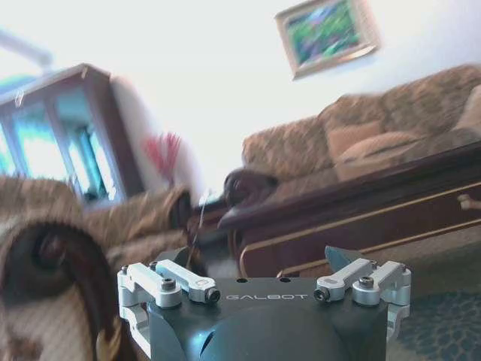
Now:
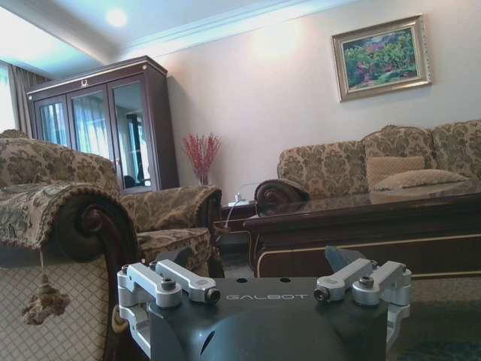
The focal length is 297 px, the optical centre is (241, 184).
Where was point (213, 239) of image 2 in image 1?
[190, 241]
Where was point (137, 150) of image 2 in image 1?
[94, 163]
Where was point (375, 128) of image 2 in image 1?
[330, 100]
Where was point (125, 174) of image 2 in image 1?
[84, 190]
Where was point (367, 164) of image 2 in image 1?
[327, 138]
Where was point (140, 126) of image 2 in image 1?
[91, 137]
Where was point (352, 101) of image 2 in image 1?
[304, 77]
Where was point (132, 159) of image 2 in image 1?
[90, 173]
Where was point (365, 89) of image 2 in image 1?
[315, 63]
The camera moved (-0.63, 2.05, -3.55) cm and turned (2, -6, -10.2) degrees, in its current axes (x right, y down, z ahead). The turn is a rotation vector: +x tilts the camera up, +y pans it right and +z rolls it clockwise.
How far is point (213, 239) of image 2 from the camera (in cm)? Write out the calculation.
Same point in image 1: (190, 241)
Lens distortion: small
Without the rotation = (190, 241) rotated by (-2, 6, 10.2) degrees = (211, 244)
Parallax in y = 244 - 239 = 5 px, too small to triangulate
Estimated depth ≈ 161.4 cm
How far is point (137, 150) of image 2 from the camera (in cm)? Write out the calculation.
Same point in image 1: (94, 163)
Lens distortion: small
Without the rotation = (94, 163) rotated by (-2, 6, 10.2) degrees = (136, 152)
Parallax in y = 152 - 150 = 2 px, too small to triangulate
Estimated depth ≈ 298.8 cm
